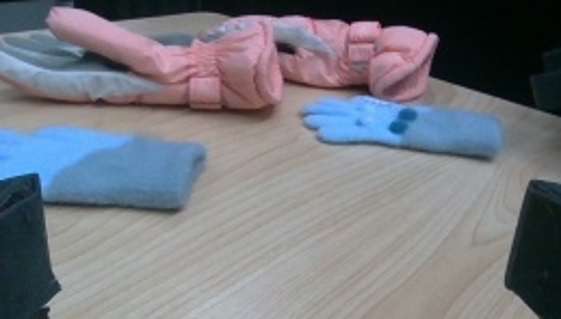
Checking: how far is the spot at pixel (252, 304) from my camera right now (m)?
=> 0.178 meters.
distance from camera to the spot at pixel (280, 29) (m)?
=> 0.394 meters.
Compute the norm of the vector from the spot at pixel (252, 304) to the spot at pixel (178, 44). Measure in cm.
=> 23.8 centimeters.
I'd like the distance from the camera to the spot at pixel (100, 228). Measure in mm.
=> 206 millimeters.
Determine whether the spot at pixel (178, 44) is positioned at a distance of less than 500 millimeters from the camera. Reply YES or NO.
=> YES.
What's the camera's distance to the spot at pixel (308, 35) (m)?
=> 0.396 meters.
